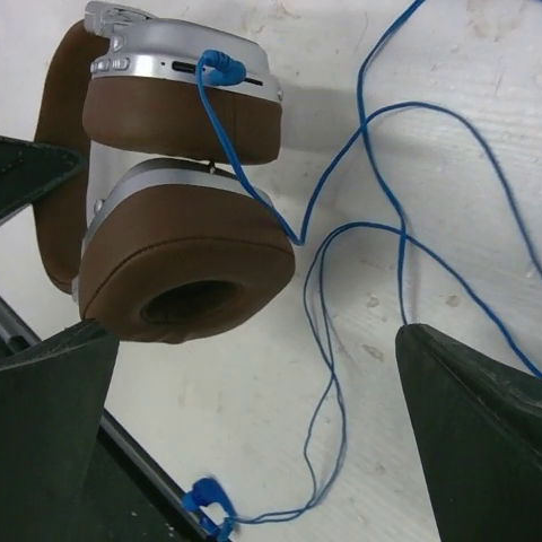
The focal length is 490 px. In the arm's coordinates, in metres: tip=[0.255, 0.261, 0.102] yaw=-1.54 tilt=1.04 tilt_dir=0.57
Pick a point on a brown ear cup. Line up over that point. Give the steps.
Brown ear cup: pixel (189, 254)
Spot straight below the gripper: (393, 304)
Error right in the image ~ -0.015 m
Error up in the image ~ 0.022 m
Image right, in the arm's axes = (cos(yaw), sin(yaw)) = (cos(-1.54), sin(-1.54)) = (0.031, -1.000)
Image up, in the arm's axes = (-sin(yaw), cos(yaw)) = (1.000, 0.031)
Move = error right * image right + error up * image up = -0.015 * (0.031, -1.000) + 0.022 * (1.000, 0.031) = (0.022, 0.016) m
Target = tip + move = (0.255, 0.261) + (0.022, 0.016) = (0.277, 0.277) m
Length of the move = sqrt(0.022**2 + 0.016**2) = 0.027 m
Lined up before the move (within 0.02 m)? 0.027 >= 0.02, so no
